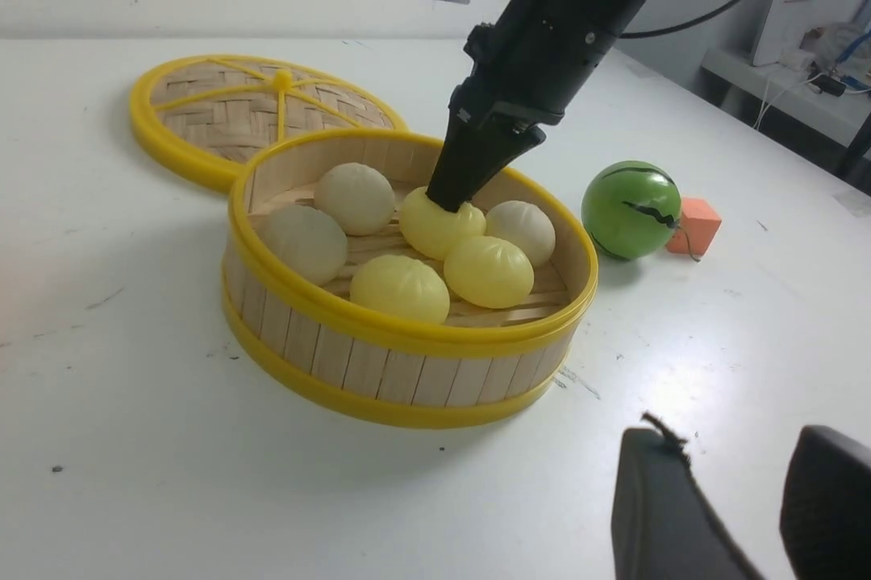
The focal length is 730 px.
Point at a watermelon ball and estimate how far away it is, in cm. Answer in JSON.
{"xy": [632, 198], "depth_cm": 54.2}
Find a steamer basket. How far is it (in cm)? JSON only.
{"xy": [220, 105], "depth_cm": 55.9}
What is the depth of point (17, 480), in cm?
30.7
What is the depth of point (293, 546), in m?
0.32
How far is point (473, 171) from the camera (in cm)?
42.9
